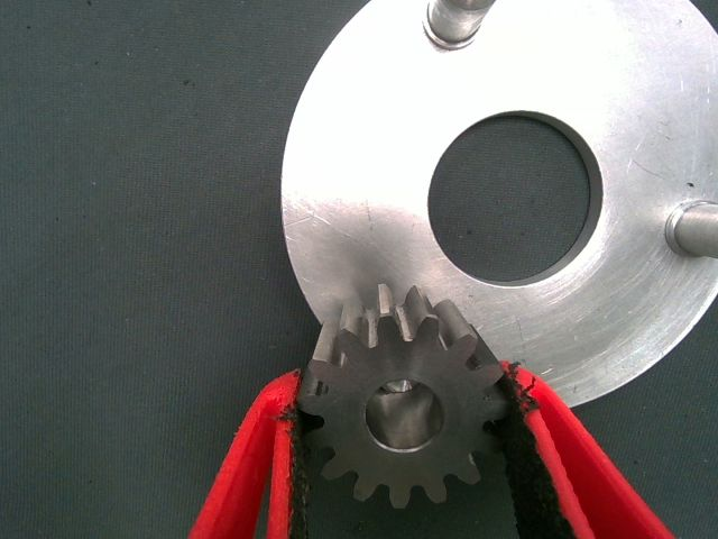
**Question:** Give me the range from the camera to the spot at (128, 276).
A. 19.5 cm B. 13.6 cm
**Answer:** B

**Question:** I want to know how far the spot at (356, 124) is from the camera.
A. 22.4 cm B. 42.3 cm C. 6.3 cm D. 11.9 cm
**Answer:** D

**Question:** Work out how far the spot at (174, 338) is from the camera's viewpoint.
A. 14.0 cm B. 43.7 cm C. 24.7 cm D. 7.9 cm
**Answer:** A

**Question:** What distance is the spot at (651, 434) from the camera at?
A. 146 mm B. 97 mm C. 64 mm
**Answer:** A

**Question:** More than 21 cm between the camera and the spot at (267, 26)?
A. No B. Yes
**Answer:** A

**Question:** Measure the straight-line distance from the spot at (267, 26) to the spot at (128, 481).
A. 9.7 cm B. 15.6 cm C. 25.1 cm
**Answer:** B

